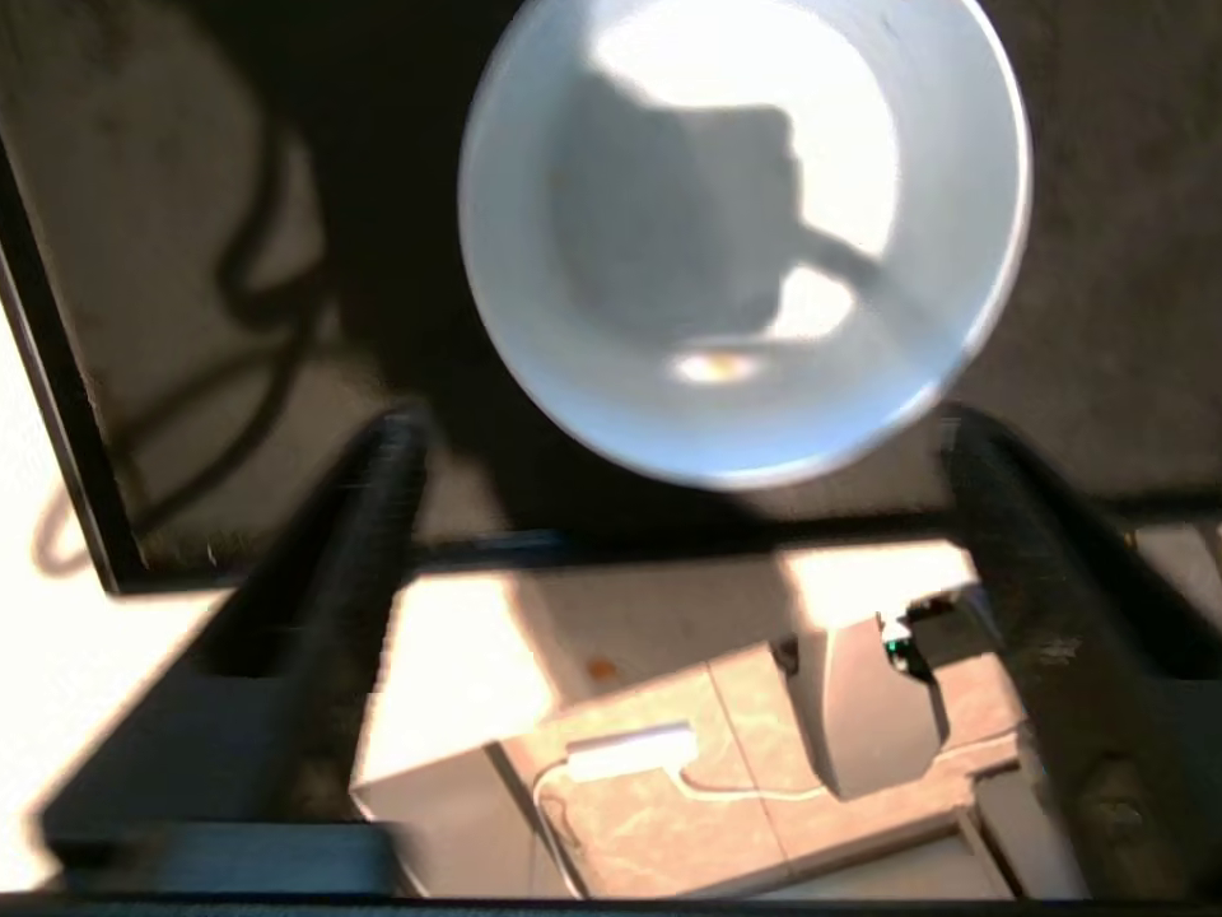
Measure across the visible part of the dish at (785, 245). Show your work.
Physical size: about 12.2 cm
Opposite edges: (461, 245), (1022, 245)
Apparent size = 1022 - 461 = 561 px
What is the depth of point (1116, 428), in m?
0.255
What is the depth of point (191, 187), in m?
0.203
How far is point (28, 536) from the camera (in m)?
0.246
